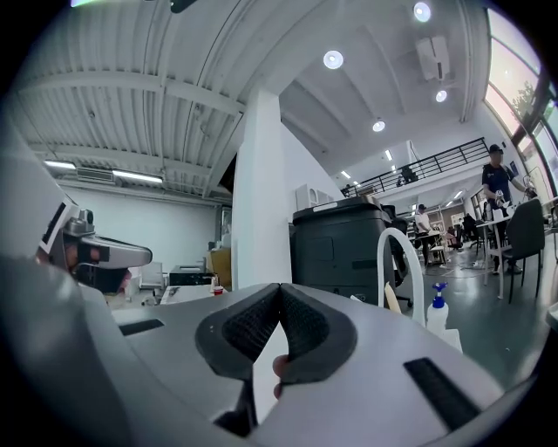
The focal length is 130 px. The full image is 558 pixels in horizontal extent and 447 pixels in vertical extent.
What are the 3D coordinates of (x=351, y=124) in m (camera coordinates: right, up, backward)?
(2.808, 3.729, -4.137)

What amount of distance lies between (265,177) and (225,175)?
2316 mm

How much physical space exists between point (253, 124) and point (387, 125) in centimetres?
607.1

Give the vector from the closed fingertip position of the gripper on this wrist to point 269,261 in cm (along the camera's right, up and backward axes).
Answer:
(-4.7, -16.7, -56.5)

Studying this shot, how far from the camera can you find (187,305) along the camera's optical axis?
0.201ft

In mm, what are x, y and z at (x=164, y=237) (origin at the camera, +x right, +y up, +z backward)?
(-3115, -472, -2864)

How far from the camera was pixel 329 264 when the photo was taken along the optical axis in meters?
0.66

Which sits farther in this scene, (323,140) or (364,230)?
(323,140)

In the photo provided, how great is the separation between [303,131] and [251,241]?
18.094ft

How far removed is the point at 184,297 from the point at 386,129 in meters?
7.30

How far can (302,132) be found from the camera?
184.48 inches

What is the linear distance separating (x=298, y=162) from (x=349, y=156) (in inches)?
157.16

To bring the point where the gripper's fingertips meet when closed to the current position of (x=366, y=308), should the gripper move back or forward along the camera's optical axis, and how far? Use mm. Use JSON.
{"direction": "back", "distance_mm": 47}

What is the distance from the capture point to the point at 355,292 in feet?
1.79

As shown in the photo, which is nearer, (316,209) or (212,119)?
(316,209)

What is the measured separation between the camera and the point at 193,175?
2.91 meters

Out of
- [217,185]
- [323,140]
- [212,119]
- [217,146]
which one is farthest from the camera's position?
[323,140]

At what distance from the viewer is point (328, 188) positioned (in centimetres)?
327.3

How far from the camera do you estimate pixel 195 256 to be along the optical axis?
3274 millimetres

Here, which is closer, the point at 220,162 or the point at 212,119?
the point at 212,119

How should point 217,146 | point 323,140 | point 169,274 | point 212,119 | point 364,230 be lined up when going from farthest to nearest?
1. point 323,140
2. point 217,146
3. point 212,119
4. point 169,274
5. point 364,230

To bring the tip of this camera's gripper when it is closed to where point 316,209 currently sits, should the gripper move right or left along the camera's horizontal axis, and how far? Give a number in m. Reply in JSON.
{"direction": "right", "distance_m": 0.206}

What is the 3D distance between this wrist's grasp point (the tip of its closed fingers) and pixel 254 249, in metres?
0.55

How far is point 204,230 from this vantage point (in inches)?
141.61

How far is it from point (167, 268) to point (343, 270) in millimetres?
4041

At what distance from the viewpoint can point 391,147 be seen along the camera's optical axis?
4059mm

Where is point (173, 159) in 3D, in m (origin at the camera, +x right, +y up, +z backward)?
(-2.261, 1.271, -2.190)
